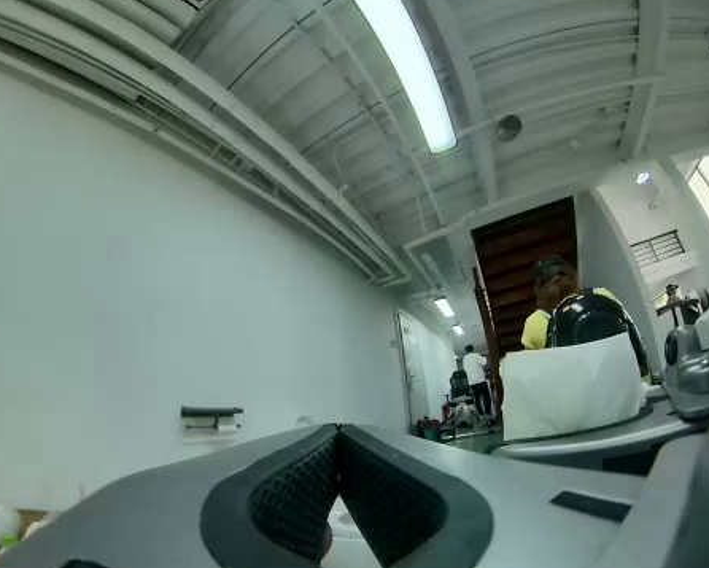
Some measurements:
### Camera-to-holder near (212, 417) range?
Its depth is about 0.98 meters.

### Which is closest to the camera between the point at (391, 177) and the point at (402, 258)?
Should be the point at (391, 177).

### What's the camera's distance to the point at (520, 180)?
Around 2.28 meters.

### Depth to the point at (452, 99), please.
Somewhere near 1.54 meters.

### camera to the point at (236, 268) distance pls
Close to 1.44 meters.

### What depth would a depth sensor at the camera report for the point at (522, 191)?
About 2.40 meters.

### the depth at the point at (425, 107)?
I'd estimate 1.28 meters.

